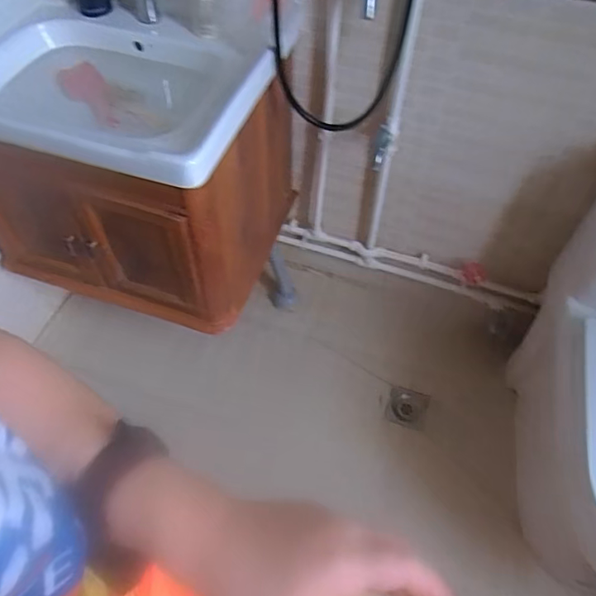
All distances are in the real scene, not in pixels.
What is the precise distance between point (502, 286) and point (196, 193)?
0.847 metres

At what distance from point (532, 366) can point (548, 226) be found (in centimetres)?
38.0

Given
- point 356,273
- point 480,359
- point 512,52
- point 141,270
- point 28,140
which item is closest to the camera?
point 28,140

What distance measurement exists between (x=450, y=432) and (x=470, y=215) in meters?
0.529

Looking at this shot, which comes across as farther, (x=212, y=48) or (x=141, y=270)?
(x=141, y=270)

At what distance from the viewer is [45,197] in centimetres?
91.7

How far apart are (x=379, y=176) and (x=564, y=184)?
387 millimetres

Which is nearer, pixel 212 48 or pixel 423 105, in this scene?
pixel 212 48

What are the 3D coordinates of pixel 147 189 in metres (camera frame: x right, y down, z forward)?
(-0.236, -0.172, 0.819)

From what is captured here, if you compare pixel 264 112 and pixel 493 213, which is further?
pixel 493 213

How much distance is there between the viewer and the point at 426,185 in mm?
1197

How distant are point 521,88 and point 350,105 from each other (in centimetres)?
34.2

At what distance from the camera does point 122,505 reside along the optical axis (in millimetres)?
288

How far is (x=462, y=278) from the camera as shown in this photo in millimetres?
1353

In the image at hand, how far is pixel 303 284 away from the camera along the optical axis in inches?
59.35

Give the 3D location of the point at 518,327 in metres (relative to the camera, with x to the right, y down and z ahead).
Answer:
(0.540, 0.068, 1.307)

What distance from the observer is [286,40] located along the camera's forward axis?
1011 mm

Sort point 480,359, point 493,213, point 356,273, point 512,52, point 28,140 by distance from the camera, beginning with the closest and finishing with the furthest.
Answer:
point 28,140 < point 512,52 < point 493,213 < point 480,359 < point 356,273

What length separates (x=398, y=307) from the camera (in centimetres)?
143.1

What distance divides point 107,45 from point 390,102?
1.867 ft

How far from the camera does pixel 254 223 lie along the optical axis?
1.173 meters

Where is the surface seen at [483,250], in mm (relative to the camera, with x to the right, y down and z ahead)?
(449, -120, 1272)

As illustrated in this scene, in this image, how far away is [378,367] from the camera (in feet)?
4.673
